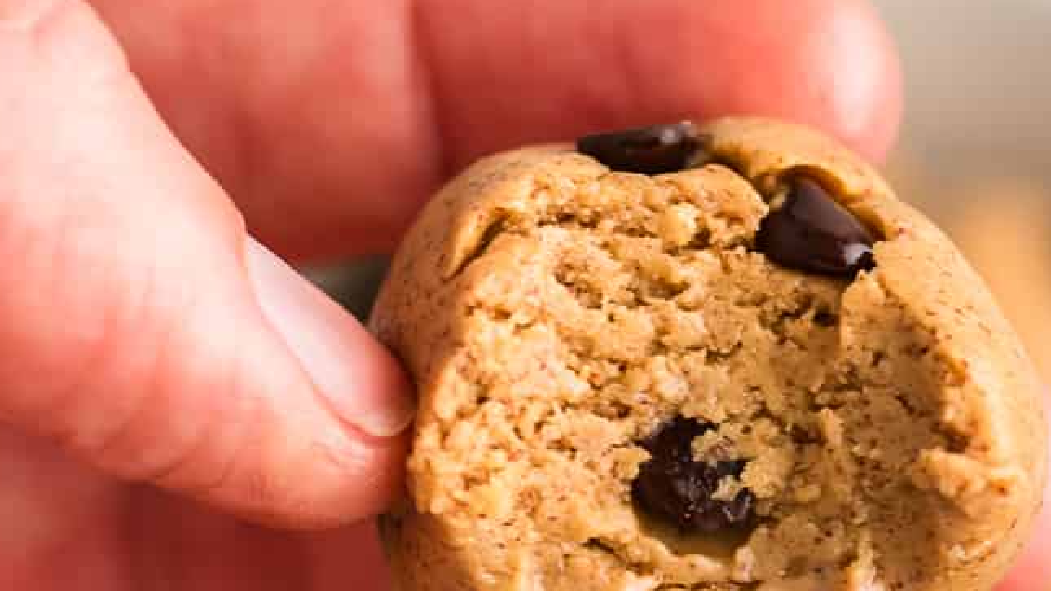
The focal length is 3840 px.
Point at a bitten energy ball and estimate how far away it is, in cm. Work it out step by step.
Pixel: (701, 417)
Edges: (414, 378), (1043, 461)
Size in the image = √((1043 - 414)² + (461 - 378)²) = 634 px
Actual size ≈ 3.5 cm
Distance from the camera = focal length · actual size / size in the image = 3840 · 3.5 / 634 = 21.2 cm
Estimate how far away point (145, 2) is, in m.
0.250
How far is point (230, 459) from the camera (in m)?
0.206
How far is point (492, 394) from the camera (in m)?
0.209
